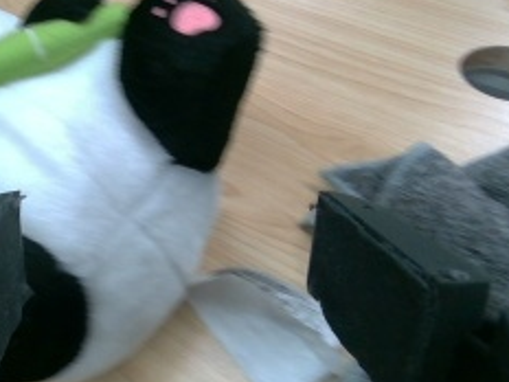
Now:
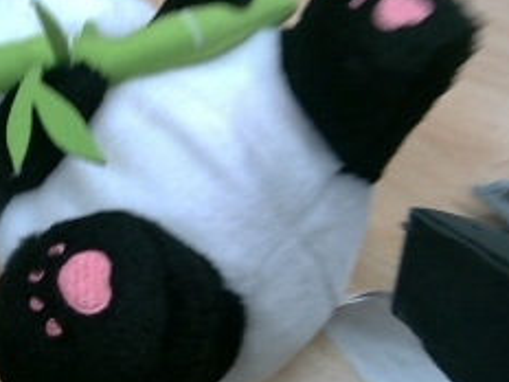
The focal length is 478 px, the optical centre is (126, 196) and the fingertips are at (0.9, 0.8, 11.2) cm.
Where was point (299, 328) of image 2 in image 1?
[150, 305]
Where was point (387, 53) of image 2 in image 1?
[183, 56]
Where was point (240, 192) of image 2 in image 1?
[74, 185]
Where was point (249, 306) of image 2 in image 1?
[90, 287]
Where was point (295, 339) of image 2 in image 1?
[147, 316]
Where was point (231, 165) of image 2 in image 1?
[65, 162]
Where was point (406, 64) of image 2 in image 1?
[202, 64]
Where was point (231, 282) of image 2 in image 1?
[68, 265]
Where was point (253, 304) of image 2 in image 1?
[95, 285]
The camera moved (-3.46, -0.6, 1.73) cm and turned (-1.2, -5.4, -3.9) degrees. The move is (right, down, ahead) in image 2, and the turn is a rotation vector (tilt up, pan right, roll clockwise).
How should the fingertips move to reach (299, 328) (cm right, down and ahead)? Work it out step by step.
In image 1: (150, 305)
Lens distortion: small
With the camera's turn undone = (150, 305) rotated by (1.2, 5.4, 3.9) degrees = (188, 298)
Parallax in x = 188 - 299 = -111 px
Pixels from centre = 188 - 126 = 62 px
Depth = (focal length * move right - pixels from centre * move ahead) / parallax = (478 * (-3.46) - 62 * 1.73) / (-111) = (-1653.88 - 107.26) / (-111) = -1761.14 / (-111) = 15.9 cm
Right of the camera = (x - centre x) * depth / focal length = (299 - 126) * 15.9 / 478 = 5.8 cm
Down from the camera = (y - centre y) * depth / focal length = (328 - 196) * 15.9 / 478 = 4.4 cm
From the fingertips = (right, down, depth) - fingertips = (5.8, 4.4, 15.9) - (0.9, 0.8, 11.2) = (4.9, 3.6, 4.7) cm
Would the fingertips close on that exact spot? no
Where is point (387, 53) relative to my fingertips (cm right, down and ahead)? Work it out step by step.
In image 1: (183, 56)
Lens distortion: small
With the camera's turn undone = (183, 56) rotated by (1.2, 5.4, 3.9) degrees = (240, 48)
Parallax in x = 240 - 387 = -147 px
Pixels from centre = 240 - 126 = 114 px
Depth = (focal length * move right - pixels from centre * move ahead) / parallax = (478 * (-3.46) - 114 * 1.73) / (-147) = (-1653.88 - 197.22) / (-147) = -1851.1 / (-147) = 12.6 cm
Right of the camera = (x - centre x) * depth / focal length = (387 - 126) * 12.6 / 478 = 6.9 cm
Down from the camera = (y - centre y) * depth / focal length = (53 - 196) * 12.6 / 478 = -3.8 cm
From the fingertips = (right, down, depth) - fingertips = (6.9, -3.8, 12.6) - (0.9, 0.8, 11.2) = (6.0, -4.6, 1.4) cm
Would the fingertips close on that exact spot? no
